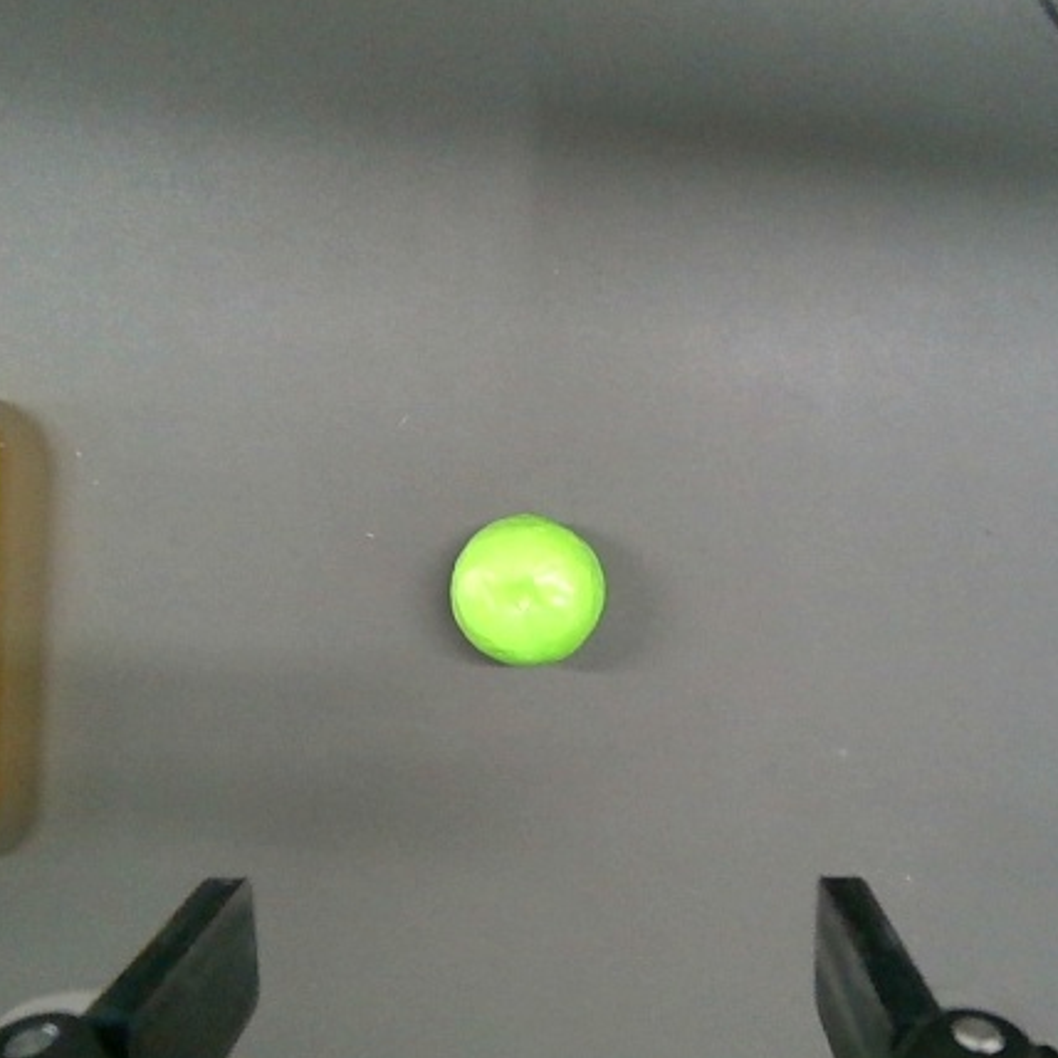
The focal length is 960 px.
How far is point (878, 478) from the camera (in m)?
0.518
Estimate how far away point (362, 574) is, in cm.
52.9
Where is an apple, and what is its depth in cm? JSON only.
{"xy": [525, 589], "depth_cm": 46.0}
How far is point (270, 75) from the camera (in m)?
0.491
